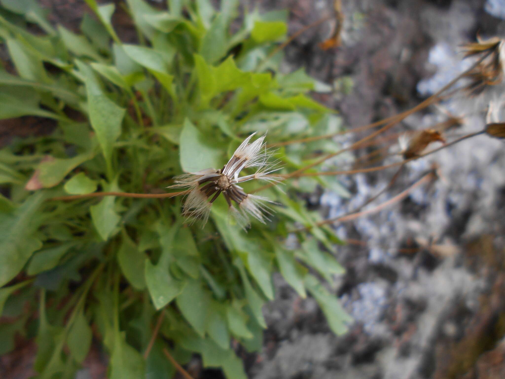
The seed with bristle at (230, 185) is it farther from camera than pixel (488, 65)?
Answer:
No.
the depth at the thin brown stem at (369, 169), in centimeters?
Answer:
8.5
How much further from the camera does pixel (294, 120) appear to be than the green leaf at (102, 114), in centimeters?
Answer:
3.5
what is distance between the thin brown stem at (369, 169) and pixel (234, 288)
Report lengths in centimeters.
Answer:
5.3
